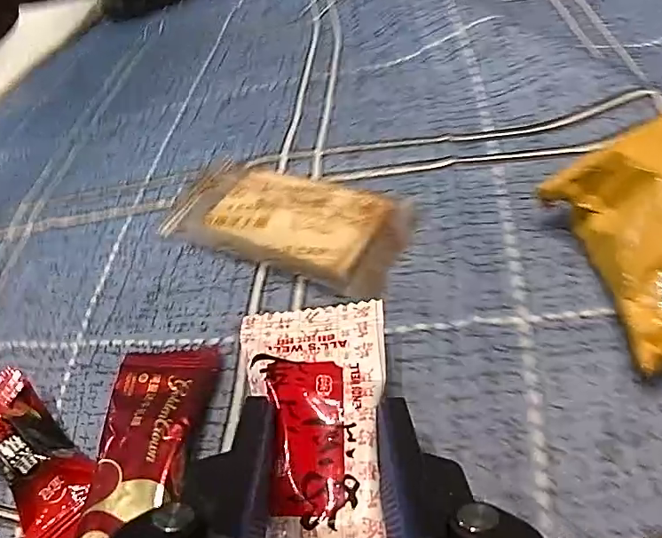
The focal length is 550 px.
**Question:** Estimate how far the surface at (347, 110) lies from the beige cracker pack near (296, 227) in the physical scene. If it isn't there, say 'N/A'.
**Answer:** 8.1 centimetres.

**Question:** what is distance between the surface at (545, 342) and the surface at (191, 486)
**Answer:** 9.9 centimetres.

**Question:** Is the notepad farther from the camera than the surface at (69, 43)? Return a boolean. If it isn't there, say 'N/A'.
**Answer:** N/A

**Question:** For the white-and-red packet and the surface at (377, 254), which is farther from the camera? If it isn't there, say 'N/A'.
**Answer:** The surface at (377, 254).

